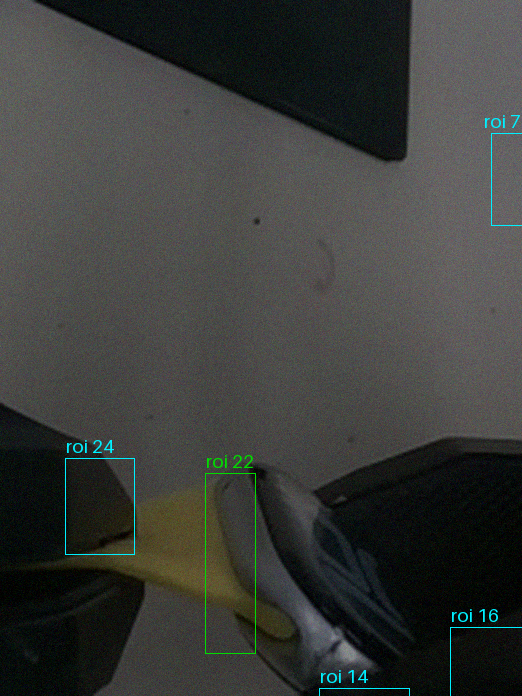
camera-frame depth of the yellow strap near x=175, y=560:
9.2 cm
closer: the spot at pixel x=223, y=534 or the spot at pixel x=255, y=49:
The spot at pixel x=223, y=534
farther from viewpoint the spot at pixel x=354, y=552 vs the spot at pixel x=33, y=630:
The spot at pixel x=354, y=552
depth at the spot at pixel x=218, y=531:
9.7 cm
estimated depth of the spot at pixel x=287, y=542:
9.4 cm
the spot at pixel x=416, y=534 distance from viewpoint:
12.9 cm
